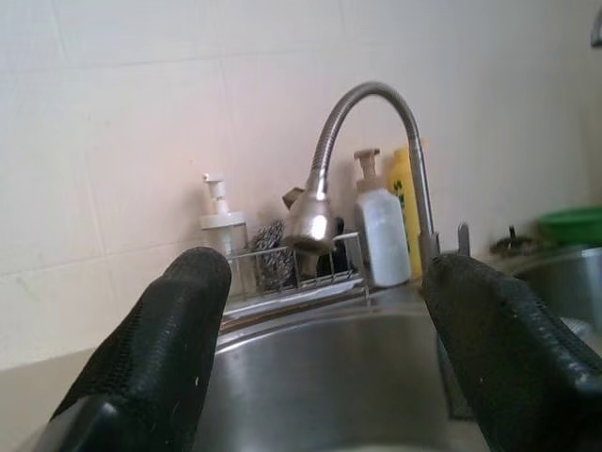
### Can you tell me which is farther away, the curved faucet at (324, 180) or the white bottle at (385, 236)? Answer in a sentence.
Between the white bottle at (385, 236) and the curved faucet at (324, 180), the one that lies farther from the camera is the white bottle.

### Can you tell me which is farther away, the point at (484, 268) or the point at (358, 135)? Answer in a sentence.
Between the point at (358, 135) and the point at (484, 268), the one that lies farther from the camera is the point at (358, 135).

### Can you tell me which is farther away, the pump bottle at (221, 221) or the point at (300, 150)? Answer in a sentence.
Between the point at (300, 150) and the pump bottle at (221, 221), the one that lies farther from the camera is the point at (300, 150).

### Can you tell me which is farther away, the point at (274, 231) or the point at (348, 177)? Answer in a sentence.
Between the point at (348, 177) and the point at (274, 231), the one that lies farther from the camera is the point at (348, 177).

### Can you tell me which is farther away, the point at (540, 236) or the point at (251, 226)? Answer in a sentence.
Between the point at (251, 226) and the point at (540, 236), the one that lies farther from the camera is the point at (540, 236).

